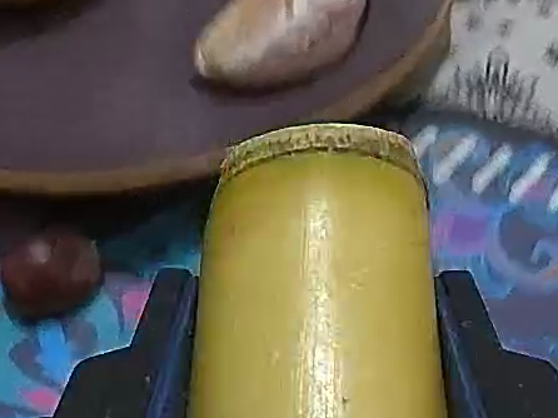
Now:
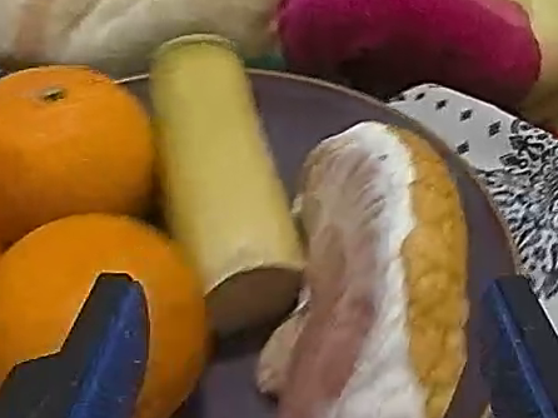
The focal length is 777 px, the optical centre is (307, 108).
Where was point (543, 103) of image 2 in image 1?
out of view
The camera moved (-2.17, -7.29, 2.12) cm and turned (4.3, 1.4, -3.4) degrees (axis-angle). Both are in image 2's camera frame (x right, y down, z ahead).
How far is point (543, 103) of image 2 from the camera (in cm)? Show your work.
Match in image 1: out of view, so can't triangulate
Estimated depth ≈ 42.5 cm
